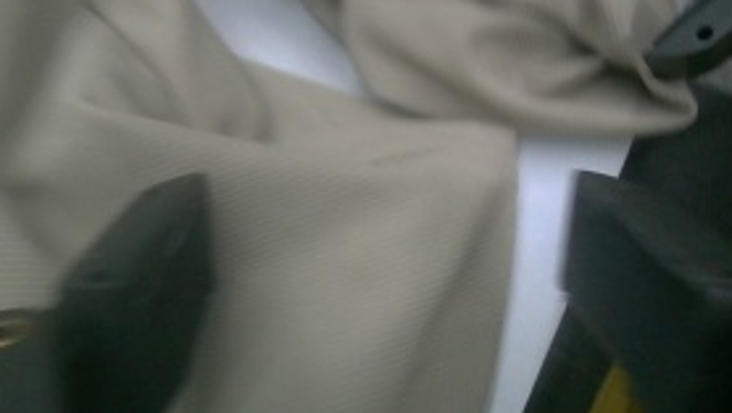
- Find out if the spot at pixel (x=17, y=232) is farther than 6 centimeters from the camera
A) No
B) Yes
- B
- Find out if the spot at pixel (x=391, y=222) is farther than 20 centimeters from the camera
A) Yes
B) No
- B
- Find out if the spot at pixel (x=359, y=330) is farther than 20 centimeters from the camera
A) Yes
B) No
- B
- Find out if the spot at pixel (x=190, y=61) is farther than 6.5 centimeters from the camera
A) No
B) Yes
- B
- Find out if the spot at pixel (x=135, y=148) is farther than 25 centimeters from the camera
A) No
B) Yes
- A
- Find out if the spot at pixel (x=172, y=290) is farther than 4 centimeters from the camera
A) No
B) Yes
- B
